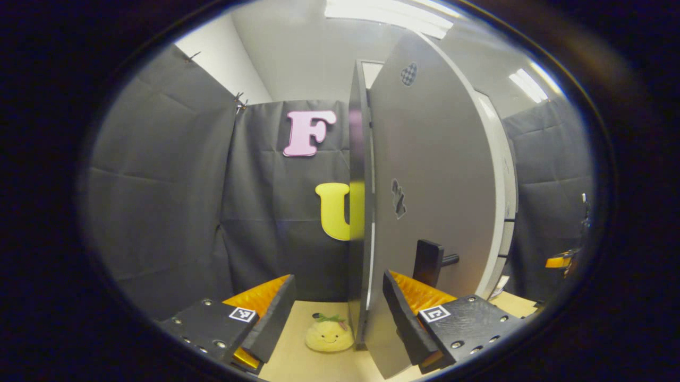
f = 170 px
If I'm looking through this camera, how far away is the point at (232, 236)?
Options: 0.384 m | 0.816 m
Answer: 0.816 m
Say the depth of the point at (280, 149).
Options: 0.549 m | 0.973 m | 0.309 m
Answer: 0.973 m
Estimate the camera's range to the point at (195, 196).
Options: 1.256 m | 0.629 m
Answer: 0.629 m
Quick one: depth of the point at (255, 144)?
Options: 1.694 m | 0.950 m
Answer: 0.950 m
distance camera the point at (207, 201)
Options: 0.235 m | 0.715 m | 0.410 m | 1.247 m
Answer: 0.715 m
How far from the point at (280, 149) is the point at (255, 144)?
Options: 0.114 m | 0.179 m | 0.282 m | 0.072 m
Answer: 0.179 m
